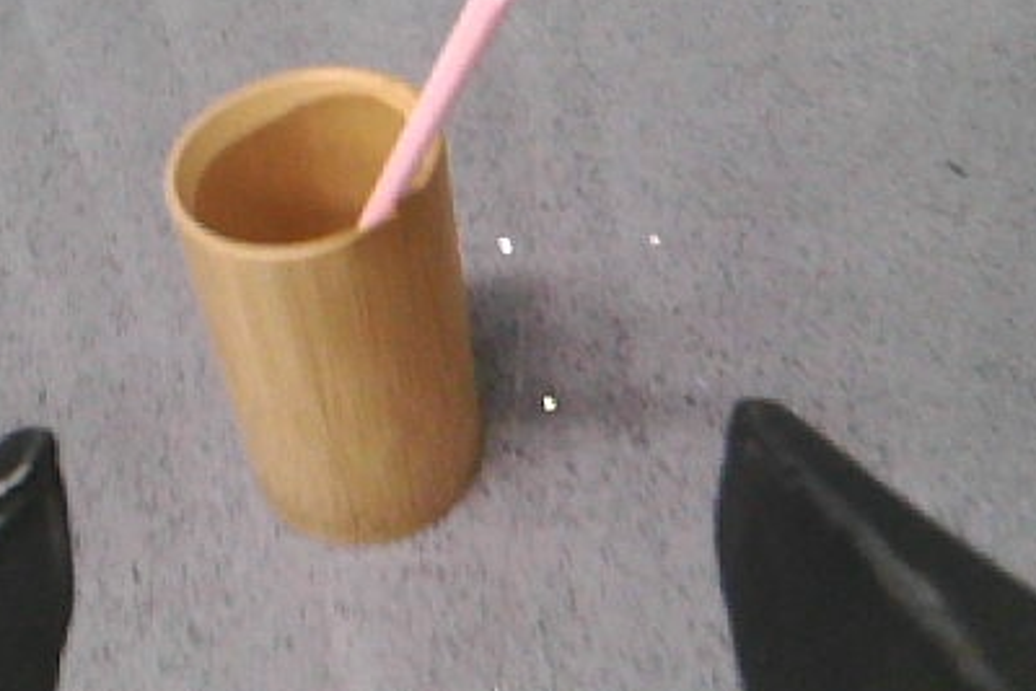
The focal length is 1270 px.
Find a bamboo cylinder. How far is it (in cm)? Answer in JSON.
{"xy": [343, 332], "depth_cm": 34.1}
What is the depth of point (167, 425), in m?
0.456
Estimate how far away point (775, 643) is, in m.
0.101
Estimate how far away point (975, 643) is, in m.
0.074
